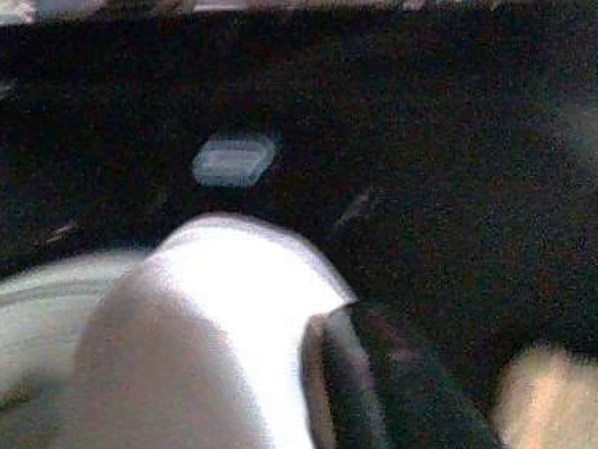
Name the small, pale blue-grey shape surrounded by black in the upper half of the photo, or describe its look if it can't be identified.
Unclear; a blurry, rounded, pale blue-grey patch
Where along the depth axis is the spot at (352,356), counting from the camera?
3 inches
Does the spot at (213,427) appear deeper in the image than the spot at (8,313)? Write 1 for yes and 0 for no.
0
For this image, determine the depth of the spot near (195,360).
3 inches
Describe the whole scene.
A large, dark, mostly black surface fills much of the view, with a small pale blue-grey patch on it. A big, rounded white shape rises from the bottom, with a dark object against its right side and another pale, curved shape to its left. A tan or peach-coloured patch is at the lower right, and a strip of lighter background shows along the top.
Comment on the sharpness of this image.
Very blurry and grainy
